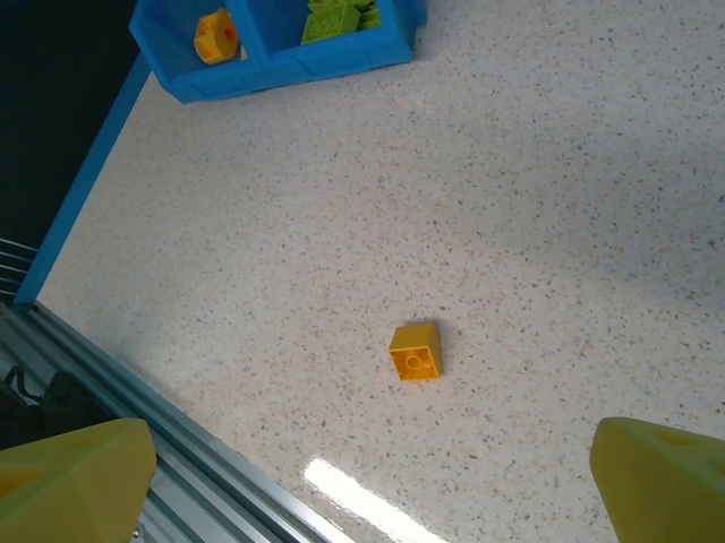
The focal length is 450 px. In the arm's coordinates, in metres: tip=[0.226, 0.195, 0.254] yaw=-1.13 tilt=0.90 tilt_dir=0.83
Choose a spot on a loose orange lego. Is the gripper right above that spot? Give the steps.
Loose orange lego: at (416, 351)
Spot straight below the gripper: (525, 436)
Error right in the image ~ -0.068 m
Error up in the image ~ 0.061 m
Image right, in the arm's axes = (cos(yaw), sin(yaw)) = (cos(-1.13), sin(-1.13)) = (0.427, -0.904)
Image up, in the arm's axes = (-sin(yaw), cos(yaw)) = (0.904, 0.427)
Move = error right * image right + error up * image up = -0.068 * (0.427, -0.904) + 0.061 * (0.904, 0.427) = (0.026, 0.088) m
Goal = tip + move = (0.226, 0.195) + (0.026, 0.088) = (0.252, 0.283) m
Distance to move = sqrt(0.026**2 + 0.088**2) = 0.092 m
Lined up (within 0.02 m)? 0.092 >= 0.02, so no
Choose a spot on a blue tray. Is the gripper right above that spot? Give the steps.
Blue tray: at (283, 62)
Spot straight below the gripper: (525, 436)
Error right in the image ~ -0.176 m
Error up in the image ~ 0.353 m
Image right, in the arm's axes = (cos(yaw), sin(yaw)) = (cos(-1.13), sin(-1.13)) = (0.427, -0.904)
Image up, in the arm's axes = (-sin(yaw), cos(yaw)) = (0.904, 0.427)
Move = error right * image right + error up * image up = -0.176 * (0.427, -0.904) + 0.353 * (0.904, 0.427) = (0.244, 0.310) m
Goal = tip + move = (0.226, 0.195) + (0.244, 0.310) = (0.470, 0.505) m
Distance to move = sqrt(0.244**2 + 0.310**2) = 0.395 m
Lined up (within 0.02 m)? 0.395 >= 0.02, so no
